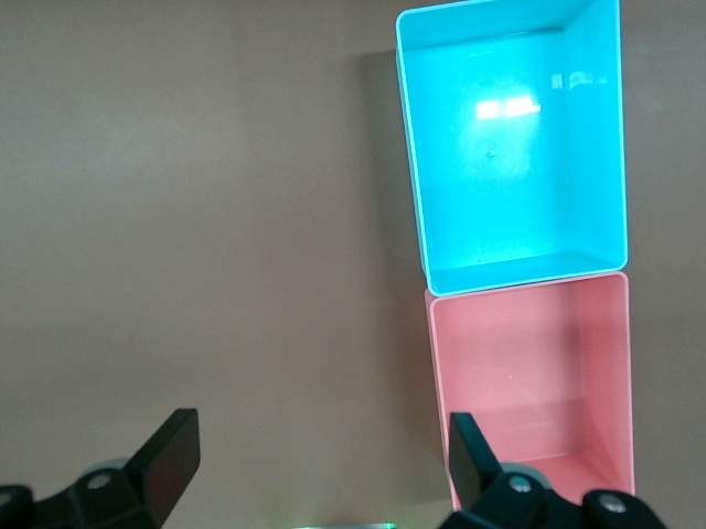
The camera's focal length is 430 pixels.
**How far is the pink bin at pixel (531, 386) away from the blue bin at pixel (519, 265)?**
It comes to 199 mm.

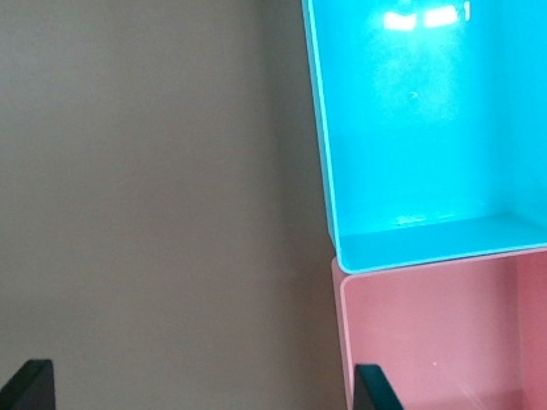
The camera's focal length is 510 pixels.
**How far is pixel (175, 276) away from the blue bin at pixel (324, 135)?**
It comes to 248 mm.

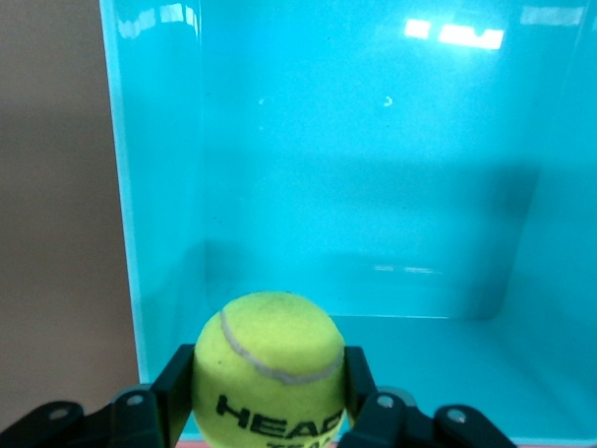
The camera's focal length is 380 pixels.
**How far is the blue bin at pixel (376, 185) away from pixel (496, 164)?**
It comes to 82 mm.

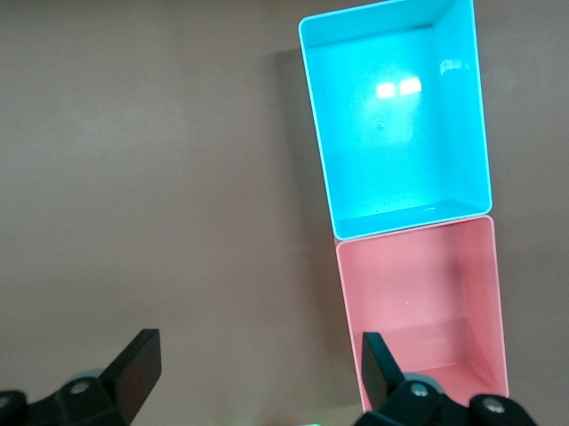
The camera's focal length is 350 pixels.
**How far is the pink bin at pixel (417, 303) away from the blue bin at pixel (396, 116)?**
It comes to 344 mm.

